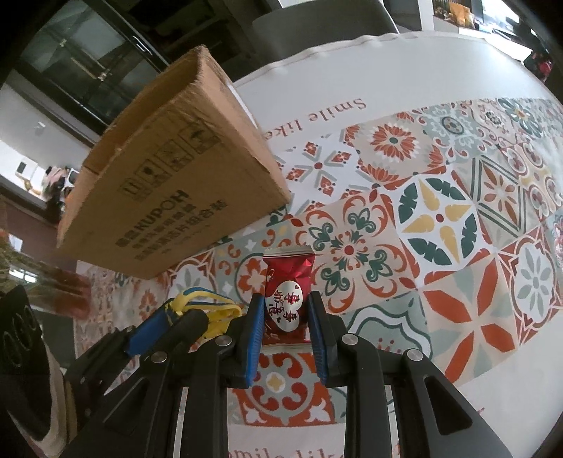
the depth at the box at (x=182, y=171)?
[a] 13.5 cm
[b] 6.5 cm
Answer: [a]
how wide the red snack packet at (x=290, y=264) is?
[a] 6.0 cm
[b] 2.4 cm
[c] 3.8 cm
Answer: [b]
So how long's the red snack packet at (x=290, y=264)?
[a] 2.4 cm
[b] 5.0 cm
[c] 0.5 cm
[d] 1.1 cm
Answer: [b]
